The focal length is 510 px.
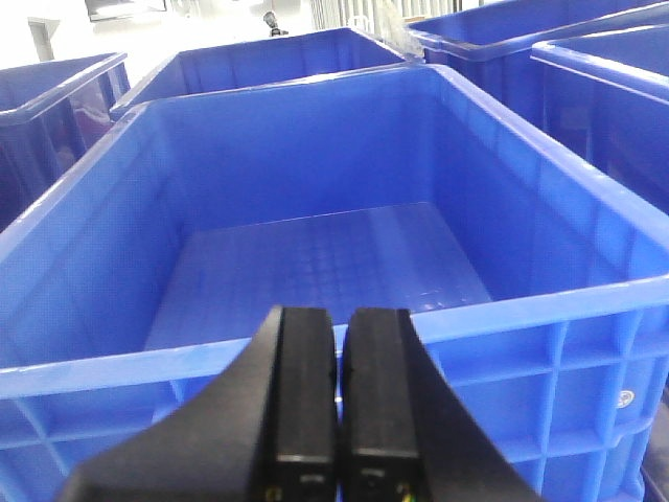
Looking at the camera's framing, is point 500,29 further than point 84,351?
Yes

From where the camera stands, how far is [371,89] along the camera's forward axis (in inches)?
21.80

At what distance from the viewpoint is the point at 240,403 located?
0.08 metres

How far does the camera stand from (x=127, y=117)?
0.50 metres

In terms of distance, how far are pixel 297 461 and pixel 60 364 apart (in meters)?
0.15

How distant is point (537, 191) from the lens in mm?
317

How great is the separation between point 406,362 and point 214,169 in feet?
1.67

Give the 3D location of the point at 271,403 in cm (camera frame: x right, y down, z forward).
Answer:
(-0.9, 3.0, 8.7)

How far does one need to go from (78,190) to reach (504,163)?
0.984ft

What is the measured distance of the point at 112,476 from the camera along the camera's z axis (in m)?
0.06

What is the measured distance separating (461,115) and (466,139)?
23 millimetres

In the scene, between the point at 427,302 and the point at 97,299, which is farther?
the point at 427,302

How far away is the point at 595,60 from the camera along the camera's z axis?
0.48 m

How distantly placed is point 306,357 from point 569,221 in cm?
22.8

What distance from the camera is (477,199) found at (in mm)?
442

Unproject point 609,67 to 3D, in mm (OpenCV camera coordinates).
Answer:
(249, -141, 454)

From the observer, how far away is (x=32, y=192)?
0.59 m

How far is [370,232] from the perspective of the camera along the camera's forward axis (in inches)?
22.16

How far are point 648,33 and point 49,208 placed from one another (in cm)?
65.4

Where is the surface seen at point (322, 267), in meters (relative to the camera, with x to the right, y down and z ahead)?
(-0.002, 0.039, 0.515)

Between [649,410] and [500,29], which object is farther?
[500,29]

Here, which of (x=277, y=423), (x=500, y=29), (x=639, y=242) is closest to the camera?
(x=277, y=423)

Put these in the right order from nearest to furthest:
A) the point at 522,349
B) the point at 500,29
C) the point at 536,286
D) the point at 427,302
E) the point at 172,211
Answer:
the point at 522,349 → the point at 536,286 → the point at 427,302 → the point at 172,211 → the point at 500,29
